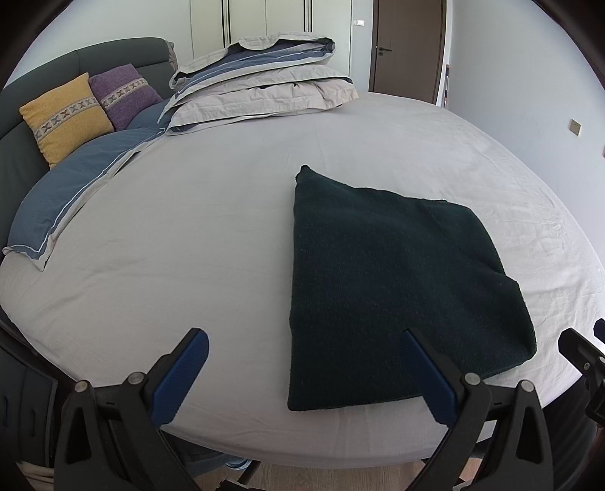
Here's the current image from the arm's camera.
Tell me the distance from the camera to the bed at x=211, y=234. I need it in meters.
~0.284 m.
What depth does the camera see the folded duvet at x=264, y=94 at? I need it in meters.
~0.624 m.
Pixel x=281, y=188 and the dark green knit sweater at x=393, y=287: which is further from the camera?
Pixel x=281, y=188.
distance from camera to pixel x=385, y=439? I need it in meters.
~0.132 m.
